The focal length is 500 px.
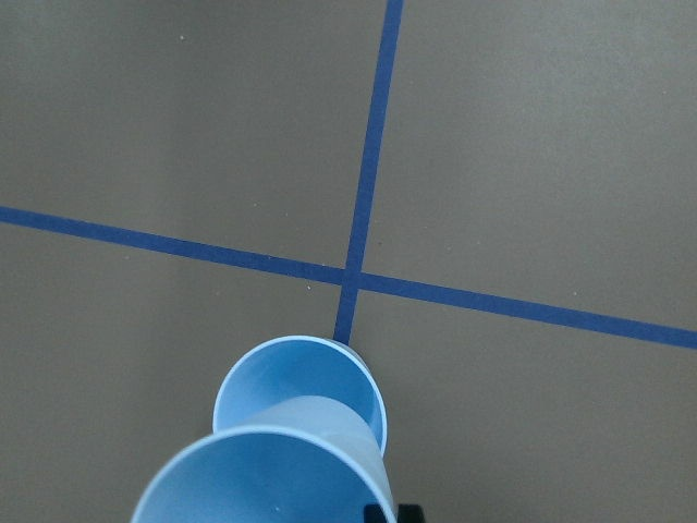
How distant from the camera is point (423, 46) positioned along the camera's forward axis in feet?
0.998

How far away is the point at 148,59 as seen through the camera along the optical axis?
0.318m

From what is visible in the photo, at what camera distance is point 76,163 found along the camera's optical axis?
1.047 ft

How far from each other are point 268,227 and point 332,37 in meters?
0.123

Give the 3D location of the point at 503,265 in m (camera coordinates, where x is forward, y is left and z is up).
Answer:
(0.295, -0.091, -0.003)

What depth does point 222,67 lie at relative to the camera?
314 millimetres

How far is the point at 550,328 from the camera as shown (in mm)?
291

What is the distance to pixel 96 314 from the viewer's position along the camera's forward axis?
0.314 meters

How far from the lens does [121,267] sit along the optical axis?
0.314 m

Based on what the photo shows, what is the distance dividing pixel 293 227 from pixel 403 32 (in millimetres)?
136

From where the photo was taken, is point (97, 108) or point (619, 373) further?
point (97, 108)

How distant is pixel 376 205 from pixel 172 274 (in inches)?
5.22

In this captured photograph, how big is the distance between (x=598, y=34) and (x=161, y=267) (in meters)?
0.298

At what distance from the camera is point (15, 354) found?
317mm

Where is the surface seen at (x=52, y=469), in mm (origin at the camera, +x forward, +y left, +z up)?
(312, 185, -131)

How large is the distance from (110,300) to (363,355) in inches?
6.34

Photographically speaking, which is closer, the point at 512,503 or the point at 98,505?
the point at 512,503

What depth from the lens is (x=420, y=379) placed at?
29.6 centimetres

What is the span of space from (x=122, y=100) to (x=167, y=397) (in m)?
0.188

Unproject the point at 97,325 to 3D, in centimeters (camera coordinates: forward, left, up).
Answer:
(31.4, 15.7, -4.1)

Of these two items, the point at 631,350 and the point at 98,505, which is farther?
the point at 98,505
